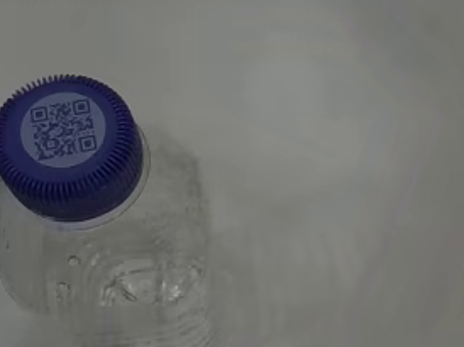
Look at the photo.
From the image, the width of the purple cap is estimated at 3 cm.
The z-distance from the camera to the purple cap is 14 cm.
